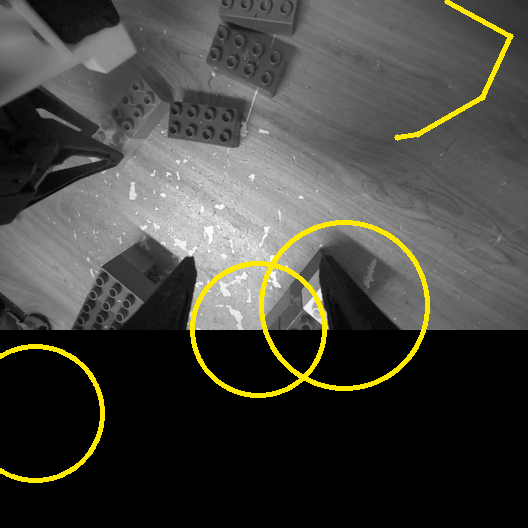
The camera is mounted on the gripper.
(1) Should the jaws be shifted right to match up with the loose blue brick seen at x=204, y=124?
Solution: no
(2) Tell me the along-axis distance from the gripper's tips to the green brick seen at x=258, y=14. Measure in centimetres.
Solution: 12.3 cm
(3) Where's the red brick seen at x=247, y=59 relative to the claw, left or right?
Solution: left
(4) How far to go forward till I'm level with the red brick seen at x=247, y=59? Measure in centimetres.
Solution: 11.4 cm
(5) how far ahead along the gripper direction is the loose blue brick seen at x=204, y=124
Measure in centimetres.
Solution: 10.2 cm
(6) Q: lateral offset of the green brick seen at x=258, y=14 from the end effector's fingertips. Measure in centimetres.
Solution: left: 0.2 cm
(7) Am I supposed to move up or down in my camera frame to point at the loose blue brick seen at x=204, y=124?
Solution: up
